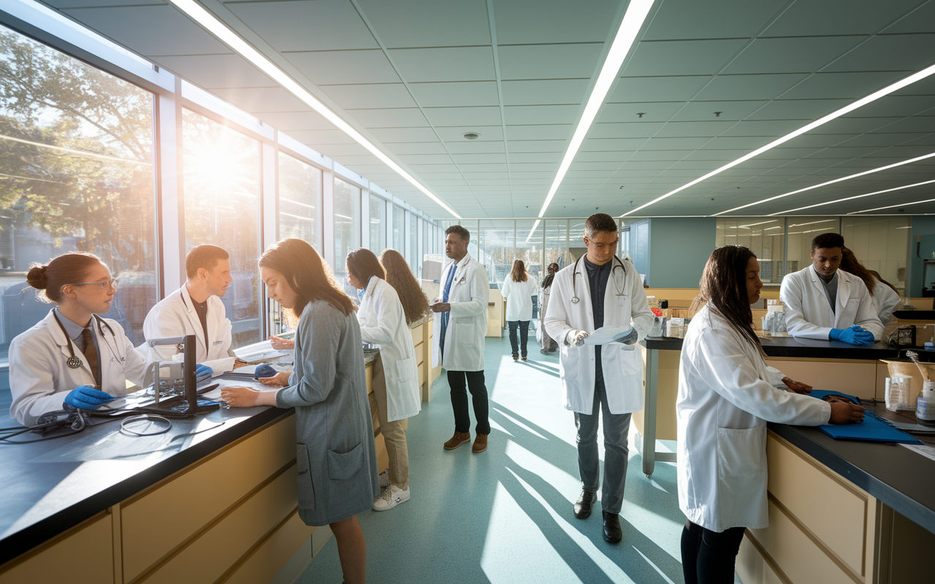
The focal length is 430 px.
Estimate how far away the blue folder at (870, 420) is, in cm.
141.4
